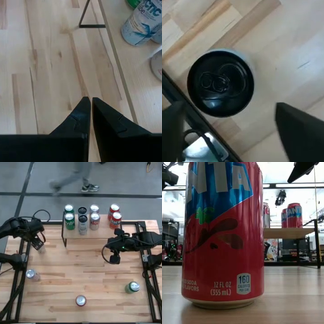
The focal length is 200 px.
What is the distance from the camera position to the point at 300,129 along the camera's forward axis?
8.5 cm

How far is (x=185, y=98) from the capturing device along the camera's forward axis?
1.059 feet

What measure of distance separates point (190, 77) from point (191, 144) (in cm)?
18.4

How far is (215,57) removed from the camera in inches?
6.30

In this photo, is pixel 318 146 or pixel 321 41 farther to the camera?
pixel 321 41

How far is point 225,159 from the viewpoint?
317 mm

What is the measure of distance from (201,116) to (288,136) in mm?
250

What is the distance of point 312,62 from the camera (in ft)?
1.020

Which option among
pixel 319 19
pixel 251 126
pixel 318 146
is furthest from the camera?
pixel 251 126

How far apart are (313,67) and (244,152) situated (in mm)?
172

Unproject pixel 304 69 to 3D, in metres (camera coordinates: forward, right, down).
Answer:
(0.313, 0.087, -0.018)

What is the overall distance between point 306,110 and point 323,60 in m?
0.077

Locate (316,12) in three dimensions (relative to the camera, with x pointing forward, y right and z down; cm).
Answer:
(29.9, 10.0, -9.6)

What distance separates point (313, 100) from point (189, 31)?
0.702 feet

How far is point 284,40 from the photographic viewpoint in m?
0.307

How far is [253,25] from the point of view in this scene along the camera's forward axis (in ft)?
1.000

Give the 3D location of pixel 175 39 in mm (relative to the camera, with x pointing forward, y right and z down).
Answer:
(313, -108, -67)

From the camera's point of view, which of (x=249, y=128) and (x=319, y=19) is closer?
(x=319, y=19)

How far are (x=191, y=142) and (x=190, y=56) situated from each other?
138mm

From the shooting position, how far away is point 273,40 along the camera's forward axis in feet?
1.009

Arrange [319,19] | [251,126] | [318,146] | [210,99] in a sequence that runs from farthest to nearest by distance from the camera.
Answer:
[251,126] > [319,19] > [210,99] > [318,146]

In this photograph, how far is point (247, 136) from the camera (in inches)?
13.19

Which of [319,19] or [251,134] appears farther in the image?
[251,134]
